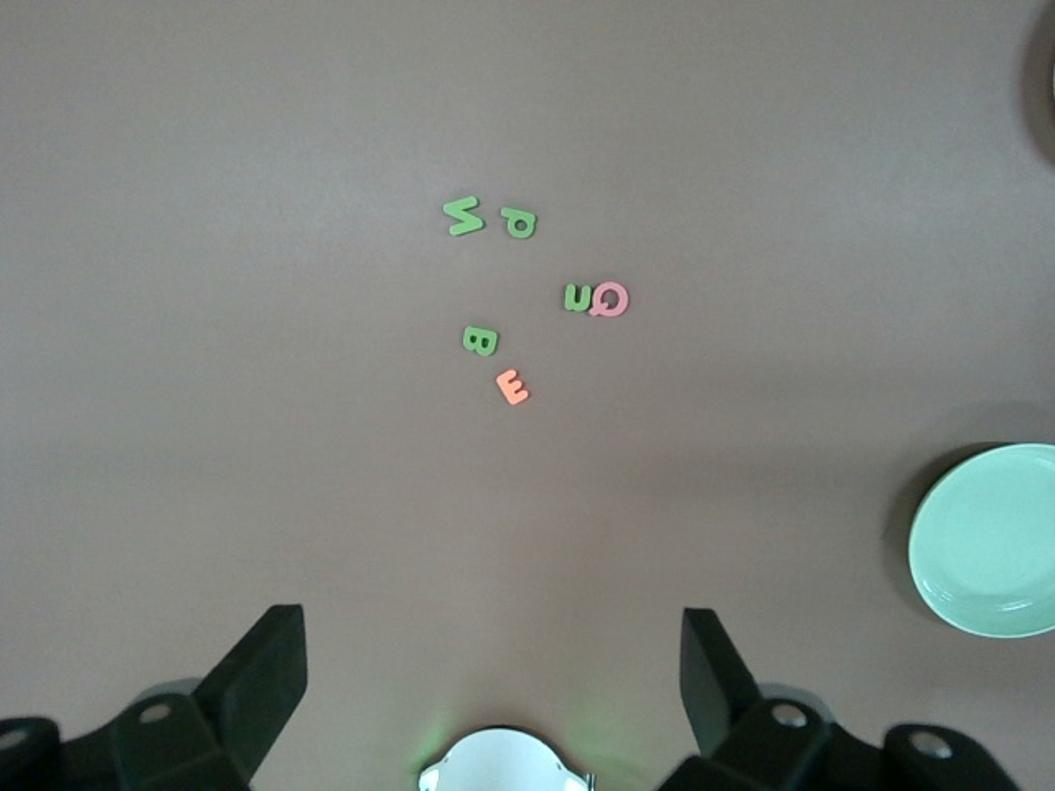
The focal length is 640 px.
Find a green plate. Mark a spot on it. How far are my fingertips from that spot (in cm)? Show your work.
Where the fingertips would meet: at (492, 644), depth ≈ 16.4 cm
Green plate: at (983, 528), depth ≈ 62.4 cm
Ahead = object depth − fingertip depth = 62.4 − 16.4 = 46.0 cm
Right of the fingertips ≈ 45.4 cm
Down from the fingertips ≈ 6.2 cm
Straight-line distance = √(ahead² + right² + down²) = √(46.0² + 45.4² + 6.2²) = 64.9 cm
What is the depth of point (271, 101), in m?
0.589
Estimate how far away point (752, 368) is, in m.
0.613
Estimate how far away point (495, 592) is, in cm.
67.7
